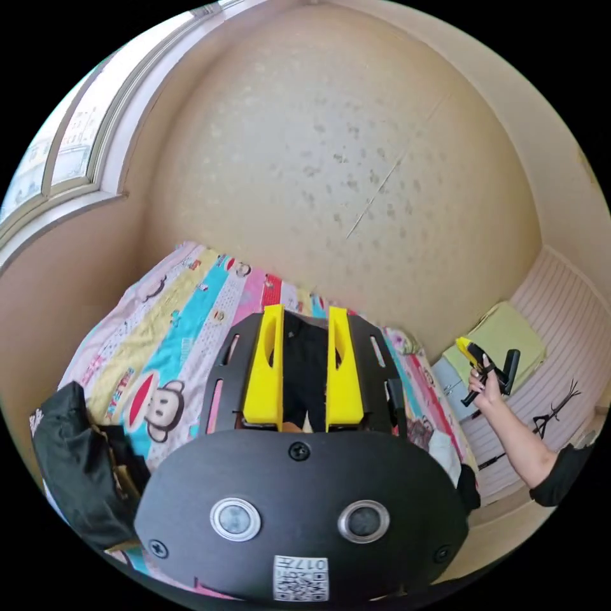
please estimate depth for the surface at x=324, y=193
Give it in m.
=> 1.22 metres
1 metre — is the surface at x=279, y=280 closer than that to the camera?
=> no
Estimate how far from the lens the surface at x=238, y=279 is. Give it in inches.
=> 54 inches
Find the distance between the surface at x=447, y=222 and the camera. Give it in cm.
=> 133 centimetres
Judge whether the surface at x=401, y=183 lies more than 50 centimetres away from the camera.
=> yes
